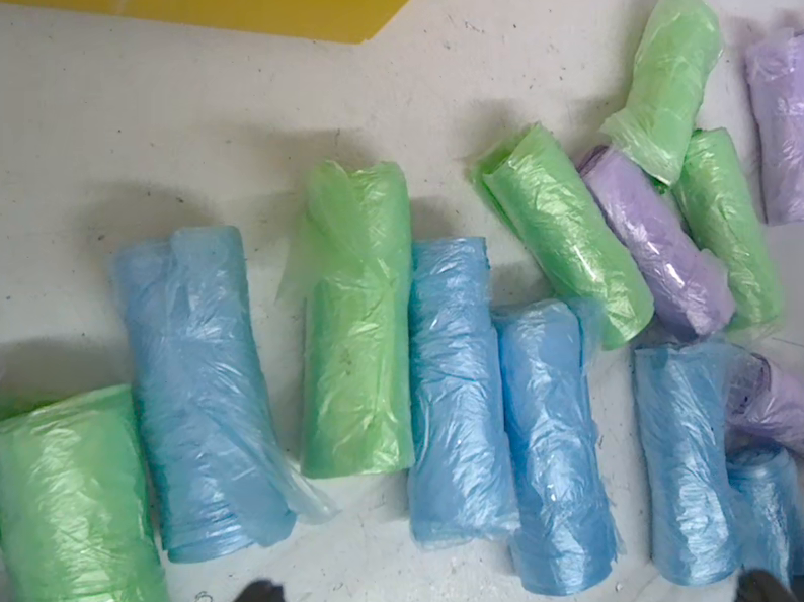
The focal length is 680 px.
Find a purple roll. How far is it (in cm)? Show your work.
Location: (695, 307)
Edge pixels: (613, 147), (713, 333)
Apparent size = sqrt((713 - 613)^2 + (333 - 147)^2) = 211 px
Real size: about 10.2 cm
Distance from the camera = focal length * real size / apparent size = 680 * 10.2 / 211 = 32.9 cm
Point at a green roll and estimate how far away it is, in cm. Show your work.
Location: (526, 176)
Edge pixels: (501, 144), (640, 331)
Apparent size = sqrt((640 - 501)^2 + (331 - 144)^2) = 233 px
Real size: about 10.4 cm
Distance from the camera = focal length * real size / apparent size = 680 * 10.4 / 233 = 30.4 cm
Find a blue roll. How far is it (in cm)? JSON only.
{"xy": [458, 480], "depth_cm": 26.2}
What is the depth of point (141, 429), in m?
0.219
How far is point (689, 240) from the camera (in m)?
0.349
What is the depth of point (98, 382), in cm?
22.8
